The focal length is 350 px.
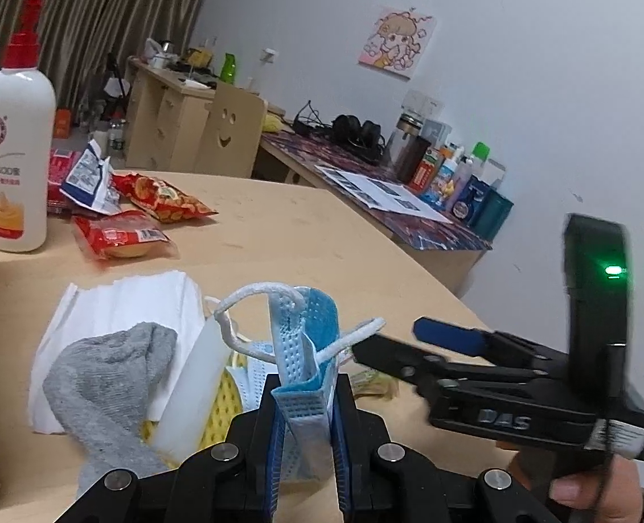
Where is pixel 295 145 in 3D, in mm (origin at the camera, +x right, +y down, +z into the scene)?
(-67, -310, 902)

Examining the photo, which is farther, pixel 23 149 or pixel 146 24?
pixel 146 24

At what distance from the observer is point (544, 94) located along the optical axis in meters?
0.818

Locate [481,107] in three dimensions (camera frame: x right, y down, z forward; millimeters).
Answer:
(516, -506, 977)

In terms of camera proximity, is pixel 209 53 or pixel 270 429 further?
pixel 209 53

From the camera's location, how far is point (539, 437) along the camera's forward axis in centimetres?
10.4

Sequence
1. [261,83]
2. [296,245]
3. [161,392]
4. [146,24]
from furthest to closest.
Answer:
[146,24]
[261,83]
[296,245]
[161,392]

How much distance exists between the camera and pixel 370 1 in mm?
1235

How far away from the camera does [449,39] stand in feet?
3.336

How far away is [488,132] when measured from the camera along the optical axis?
38.19 inches

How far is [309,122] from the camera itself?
151.9 cm

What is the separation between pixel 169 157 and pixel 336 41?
931mm

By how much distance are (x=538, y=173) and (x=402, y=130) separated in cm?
43.0

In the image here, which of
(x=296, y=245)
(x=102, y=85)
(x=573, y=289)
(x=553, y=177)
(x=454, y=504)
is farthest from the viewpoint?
(x=102, y=85)

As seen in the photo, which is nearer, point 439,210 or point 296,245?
point 296,245

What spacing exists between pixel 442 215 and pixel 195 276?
0.776 meters

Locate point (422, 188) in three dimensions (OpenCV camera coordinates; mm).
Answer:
(312, -229, 1045)

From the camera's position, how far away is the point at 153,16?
2.331 meters

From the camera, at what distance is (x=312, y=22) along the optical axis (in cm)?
149.9

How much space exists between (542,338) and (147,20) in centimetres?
357.4

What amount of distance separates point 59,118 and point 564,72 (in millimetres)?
3139

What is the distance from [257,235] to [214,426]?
0.820ft

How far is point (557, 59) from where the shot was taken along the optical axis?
2.504 ft
